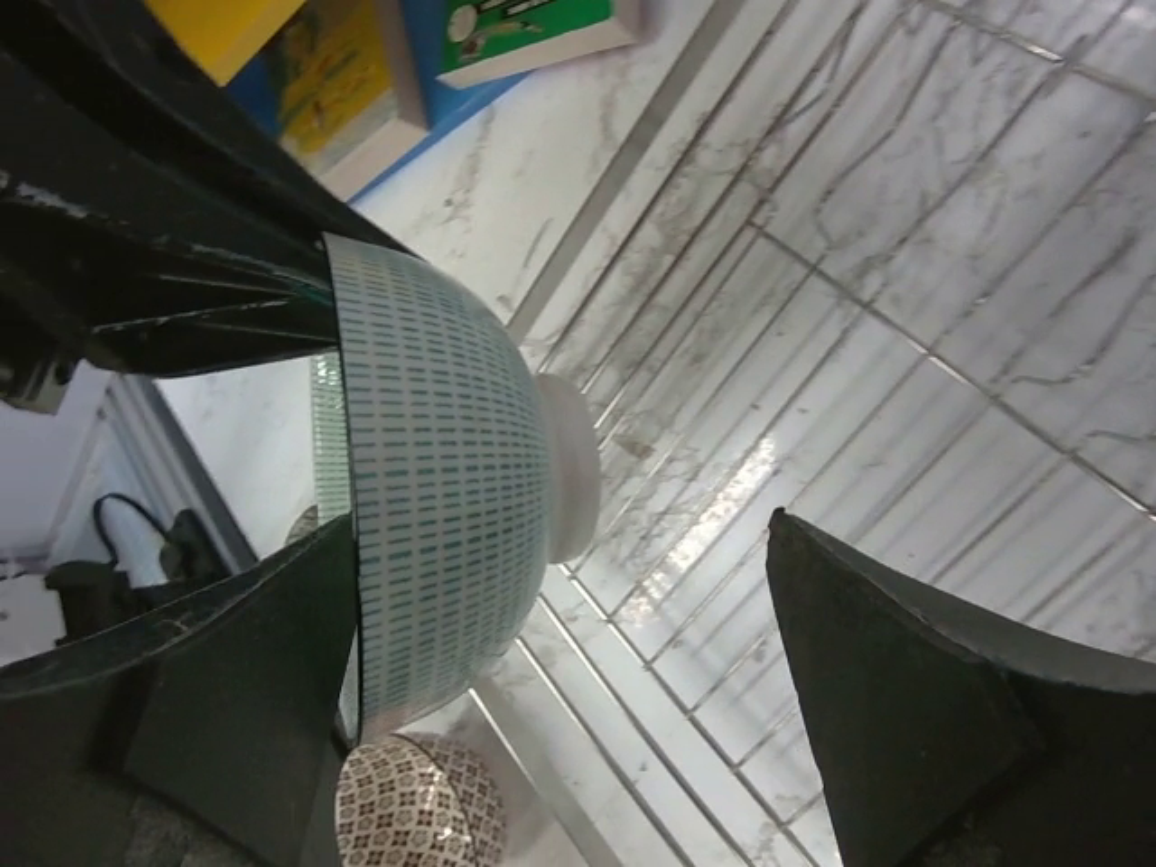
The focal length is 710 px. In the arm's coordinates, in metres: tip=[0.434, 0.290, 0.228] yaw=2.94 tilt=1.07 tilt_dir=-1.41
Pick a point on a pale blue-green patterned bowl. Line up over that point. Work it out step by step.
Pale blue-green patterned bowl: pixel (466, 450)
Where the gripper would land: (565, 533)
Error right in the picture ≈ 0.000 m
Error up in the picture ≈ 0.015 m
Picture right, in the arm's axes = (cos(yaw), sin(yaw)) = (cos(2.94), sin(2.94)) = (-0.980, 0.200)
Picture up, in the arm's axes = (-sin(yaw), cos(yaw)) = (-0.200, -0.980)
Move = error right · picture right + error up · picture up = 0.000 · (-0.980, 0.200) + 0.015 · (-0.200, -0.980) = (-0.003, -0.015) m
Target = tip + move = (0.434, 0.290) + (-0.003, -0.015) = (0.431, 0.275) m
Length of the move = √((-0.003)² + (-0.015)²) = 0.015 m
Lined up already (within 0.02 m)? 0.015 < 0.02, so yes
